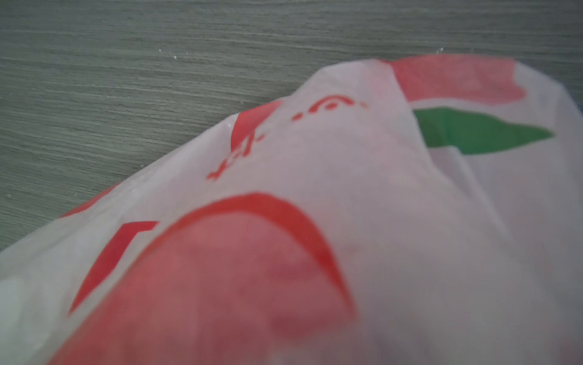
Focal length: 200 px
> Taking depth into account, what's the distance between the point at 420,40 and the point at 370,313? In cm, please.
15.2
> between the point at 502,57 and the point at 370,313 which is further from camera
point at 502,57
> What's the z-distance of the point at 171,159 from the camera? In cm, please.
14.7
> Tell me the distance between the camera and the point at 57,22. In cm, please.
18.2
> How far back from the lens is the point at 479,35? In cm, please.
12.4
> Depth to the point at 420,40, please. In cm, please.
13.0
